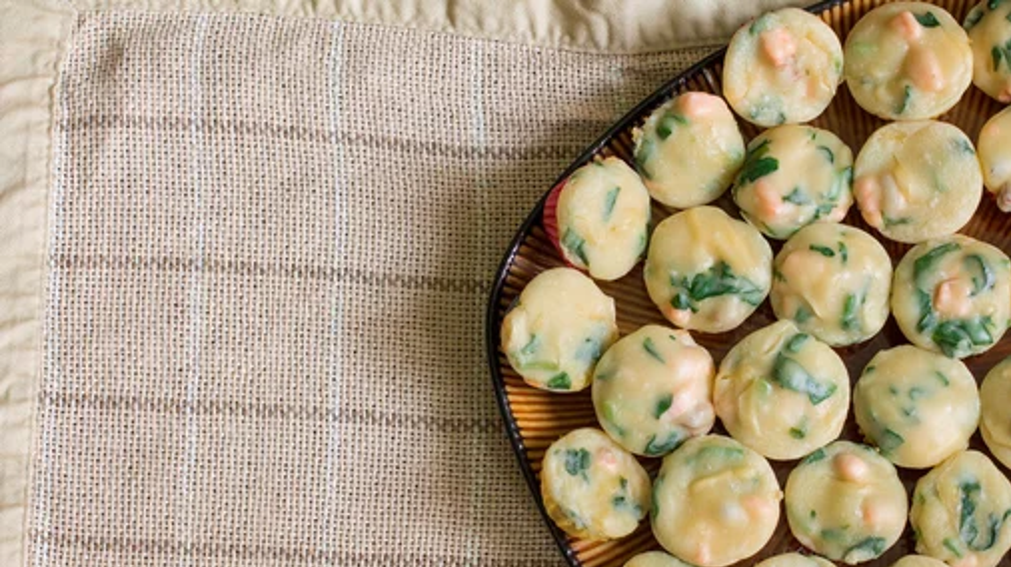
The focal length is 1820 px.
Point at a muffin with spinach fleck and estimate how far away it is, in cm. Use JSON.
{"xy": [782, 392], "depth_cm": 62.7}
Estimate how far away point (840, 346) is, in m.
0.647
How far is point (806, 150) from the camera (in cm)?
64.0
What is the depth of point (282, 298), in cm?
69.6
